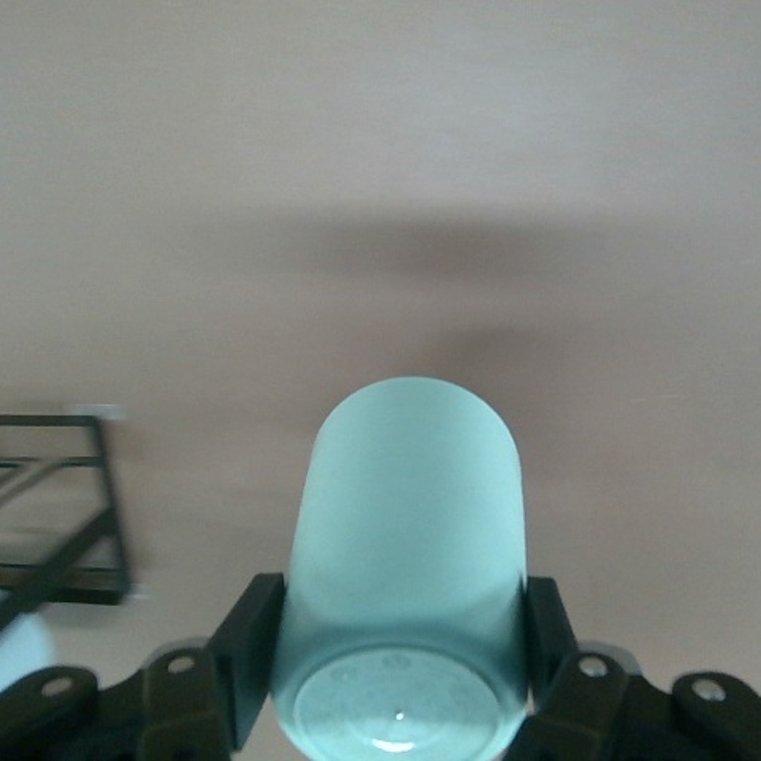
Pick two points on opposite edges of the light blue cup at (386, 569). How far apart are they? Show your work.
Physical size ≈ 5.6 cm
Opposite edges: (290, 569), (525, 569)
Size in the image = 525 - 290 = 235 px
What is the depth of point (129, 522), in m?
0.398
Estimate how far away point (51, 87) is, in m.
0.315
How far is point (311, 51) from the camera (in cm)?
30.6
